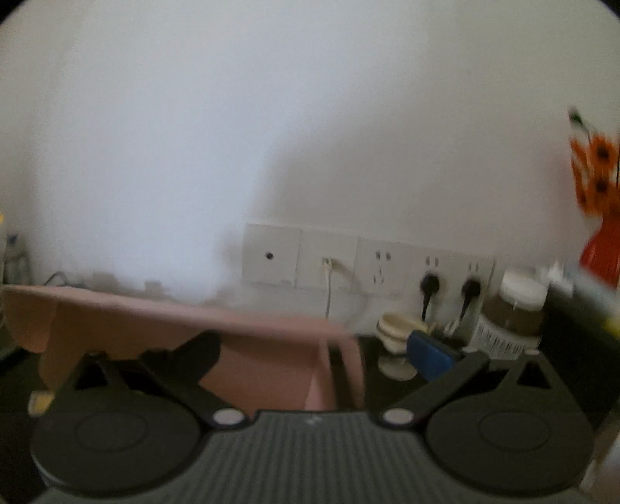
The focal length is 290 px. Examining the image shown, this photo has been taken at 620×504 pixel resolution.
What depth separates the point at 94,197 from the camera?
0.39 metres

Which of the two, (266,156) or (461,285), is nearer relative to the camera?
(266,156)

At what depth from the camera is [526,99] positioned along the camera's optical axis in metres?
0.35

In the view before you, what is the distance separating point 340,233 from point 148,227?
0.31 metres

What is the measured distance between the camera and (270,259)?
1.397ft

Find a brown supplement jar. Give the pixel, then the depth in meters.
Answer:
(511, 314), 0.276 meters

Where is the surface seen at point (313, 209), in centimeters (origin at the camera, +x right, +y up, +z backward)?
(0.2, 8.0, -41.2)

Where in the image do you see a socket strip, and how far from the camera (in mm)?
(368,259), 429 mm

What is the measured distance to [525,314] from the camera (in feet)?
0.88

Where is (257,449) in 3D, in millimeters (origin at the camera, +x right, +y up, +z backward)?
(-10, -33, -43)

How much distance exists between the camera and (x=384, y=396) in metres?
0.31

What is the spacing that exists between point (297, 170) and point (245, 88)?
150mm

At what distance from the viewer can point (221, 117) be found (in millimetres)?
370

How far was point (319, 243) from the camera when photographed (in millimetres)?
421

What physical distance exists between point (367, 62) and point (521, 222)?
382mm

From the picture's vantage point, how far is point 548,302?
295 mm

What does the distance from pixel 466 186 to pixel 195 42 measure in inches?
19.62

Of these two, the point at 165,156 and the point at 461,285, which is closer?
the point at 165,156
